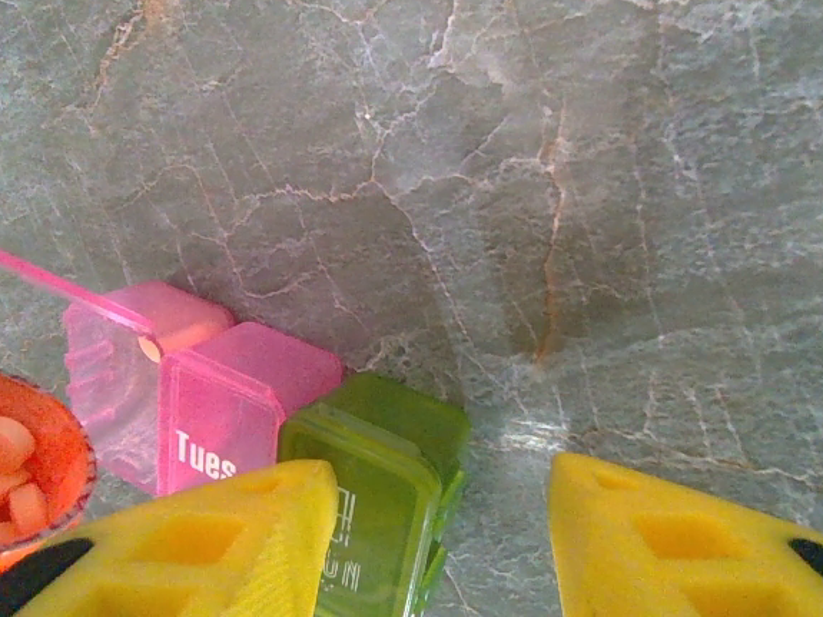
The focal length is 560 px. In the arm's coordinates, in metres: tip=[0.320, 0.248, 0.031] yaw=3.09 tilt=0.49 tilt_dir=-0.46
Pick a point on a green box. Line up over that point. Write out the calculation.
Green box: at (382, 480)
Spot straight below the gripper: (440, 479)
Offset right in the picture ≈ -0.005 m
Offset up in the picture ≈ 0.004 m
Picture right, in the arm's axes = (cos(yaw), sin(yaw)) = (cos(3.09), sin(3.09)) = (-0.999, 0.052)
Picture up, in the arm's axes = (-sin(yaw), cos(yaw)) = (-0.052, -0.999)
Move = offset right · picture right + offset up · picture up = -0.005 · (-0.999, 0.052) + 0.004 · (-0.052, -0.999) = (0.005, -0.004) m
Goal = tip + move = (0.320, 0.248) + (0.005, -0.004) = (0.325, 0.244) m
Length of the move = √(0.005² + (-0.004)²) = 0.006 m
Lined up before the move (within 0.02 m)? 0.006 < 0.02, so yes
